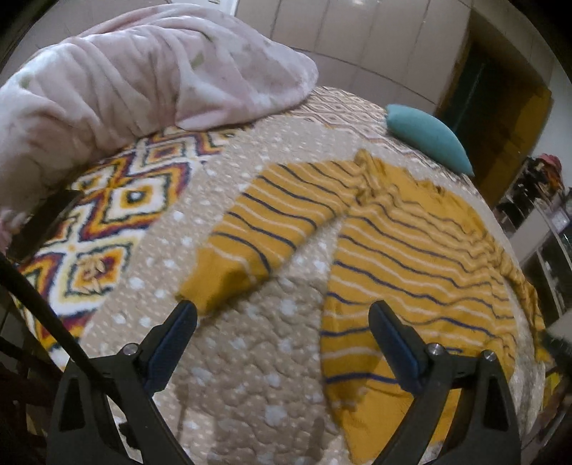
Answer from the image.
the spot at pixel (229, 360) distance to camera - 14.1 cm
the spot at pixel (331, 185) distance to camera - 31.1 cm
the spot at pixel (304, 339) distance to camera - 16.9 cm
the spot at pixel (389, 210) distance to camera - 30.3 cm
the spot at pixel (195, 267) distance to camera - 16.7 cm
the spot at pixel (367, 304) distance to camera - 19.6 cm
